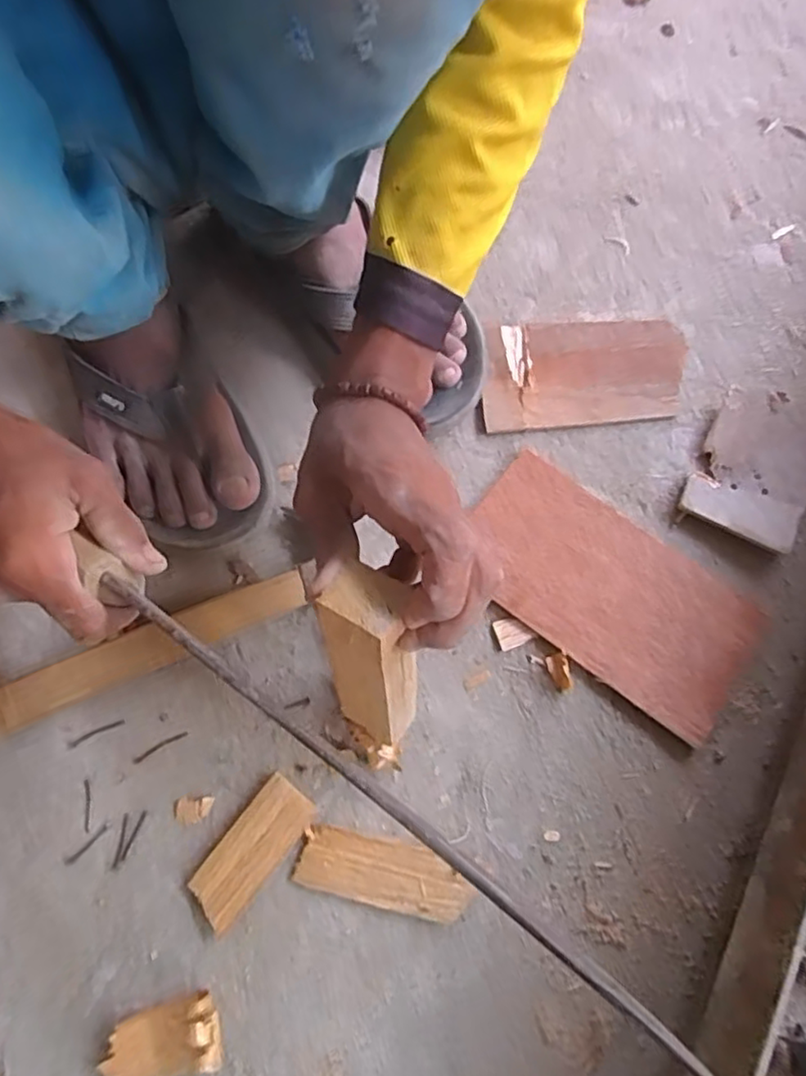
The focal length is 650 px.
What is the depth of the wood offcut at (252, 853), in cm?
38.6
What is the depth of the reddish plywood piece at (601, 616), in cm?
42.6
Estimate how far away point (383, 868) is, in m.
0.377
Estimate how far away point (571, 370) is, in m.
0.470
